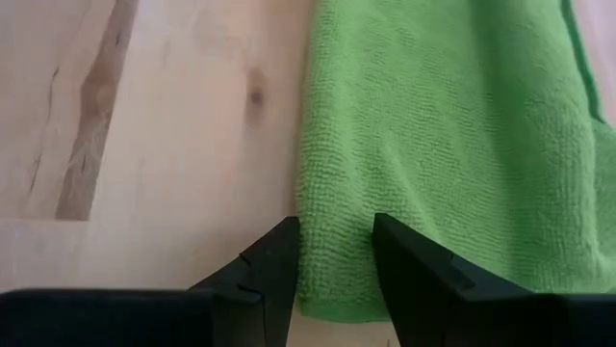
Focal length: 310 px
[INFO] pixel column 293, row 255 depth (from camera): 3.4 inches
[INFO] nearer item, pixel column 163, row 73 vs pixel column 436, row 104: pixel column 163, row 73
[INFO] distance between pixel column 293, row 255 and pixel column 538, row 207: 4.5 inches
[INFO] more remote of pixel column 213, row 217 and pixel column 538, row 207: pixel column 538, row 207
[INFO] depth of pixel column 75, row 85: 4.4 inches
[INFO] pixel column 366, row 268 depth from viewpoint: 4.2 inches
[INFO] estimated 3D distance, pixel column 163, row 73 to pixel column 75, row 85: 1.2 inches
